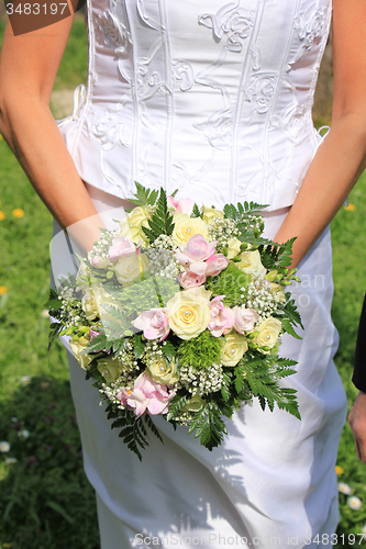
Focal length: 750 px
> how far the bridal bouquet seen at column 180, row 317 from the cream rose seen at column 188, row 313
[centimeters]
1.0 centimeters
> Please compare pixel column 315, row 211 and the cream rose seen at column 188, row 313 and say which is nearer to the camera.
the cream rose seen at column 188, row 313
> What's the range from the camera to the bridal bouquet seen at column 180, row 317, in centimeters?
86.3 centimeters
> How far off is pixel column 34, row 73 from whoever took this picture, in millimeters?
1065 millimeters
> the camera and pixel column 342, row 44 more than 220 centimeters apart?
no
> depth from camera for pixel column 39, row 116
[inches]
42.2 inches
